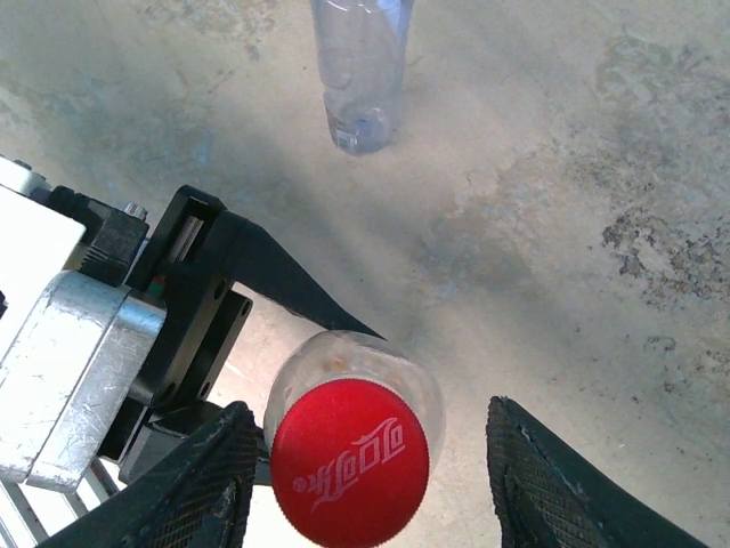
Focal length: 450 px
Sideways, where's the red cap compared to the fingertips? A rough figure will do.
left: 4 millimeters
